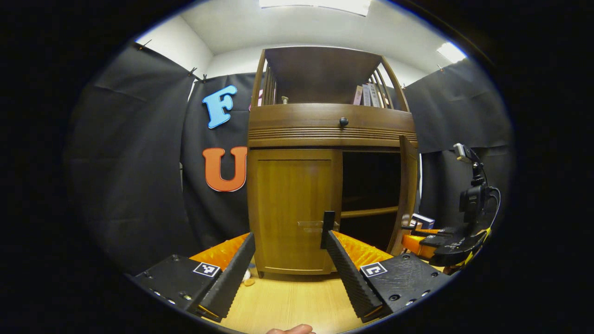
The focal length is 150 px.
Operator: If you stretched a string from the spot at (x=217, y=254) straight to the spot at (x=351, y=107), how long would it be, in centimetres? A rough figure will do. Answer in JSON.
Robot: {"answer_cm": 48}
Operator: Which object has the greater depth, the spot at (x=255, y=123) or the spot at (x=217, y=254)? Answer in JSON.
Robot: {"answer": "spot at (x=255, y=123)"}
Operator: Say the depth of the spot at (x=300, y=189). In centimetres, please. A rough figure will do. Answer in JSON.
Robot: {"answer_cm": 40}
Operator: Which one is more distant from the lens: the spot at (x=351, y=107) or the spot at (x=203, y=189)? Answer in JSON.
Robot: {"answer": "spot at (x=203, y=189)"}
